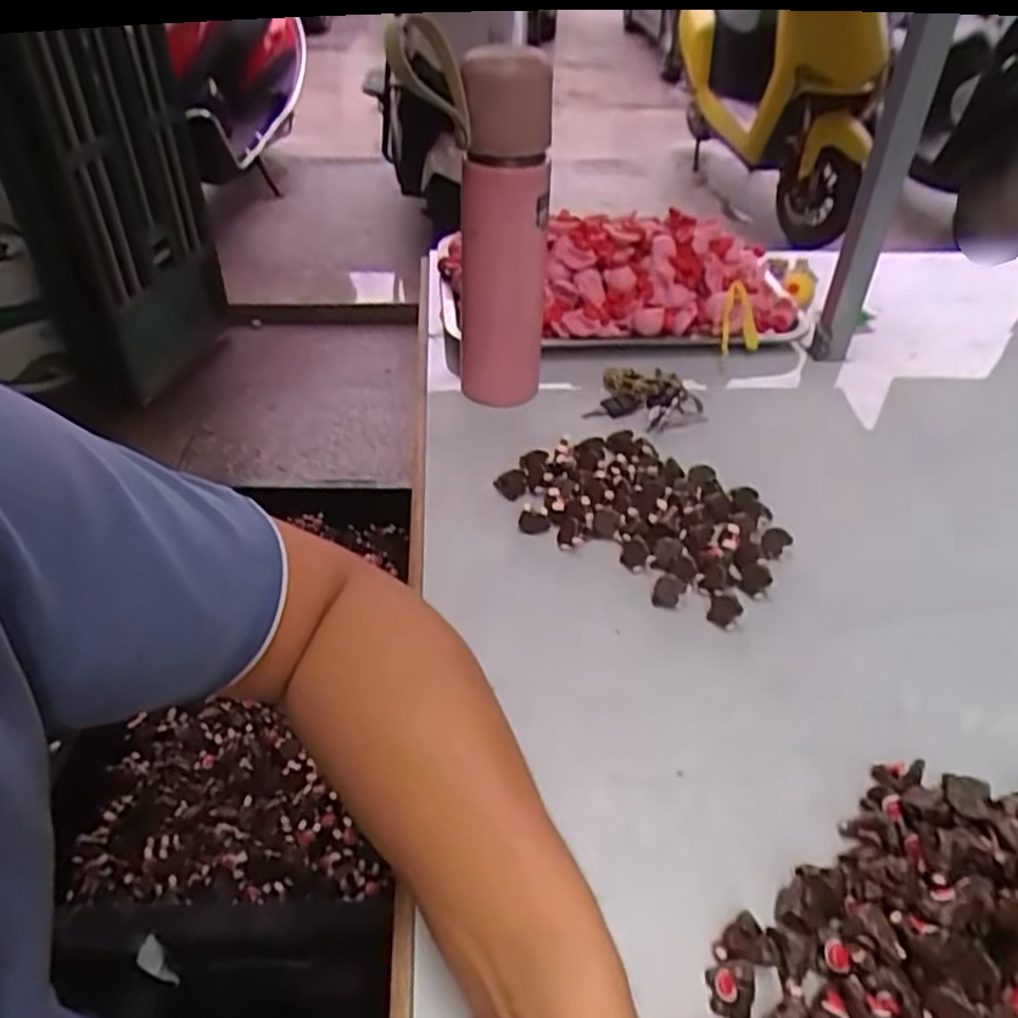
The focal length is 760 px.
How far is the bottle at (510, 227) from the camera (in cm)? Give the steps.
Edge pixels: (505, 44), (505, 407)
Actual size ≈ 27.9 cm
Apparent size = 407 - 44 = 363 px
Distance from the camera = focal length × actual size / apparent size = 760 × 27.9 / 363 = 58.4 cm
